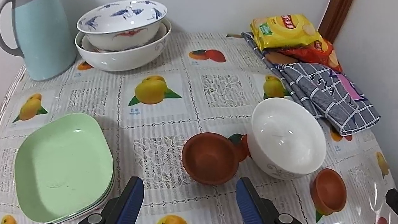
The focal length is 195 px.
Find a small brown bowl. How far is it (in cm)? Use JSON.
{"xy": [209, 158], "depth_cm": 25.3}
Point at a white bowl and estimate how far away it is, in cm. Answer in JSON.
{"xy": [286, 142], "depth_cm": 28.4}
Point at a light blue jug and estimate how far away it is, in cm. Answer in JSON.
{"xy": [38, 25], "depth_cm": 23.3}
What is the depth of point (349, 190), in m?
0.251
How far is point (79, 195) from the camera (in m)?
0.199
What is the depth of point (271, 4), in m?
0.445
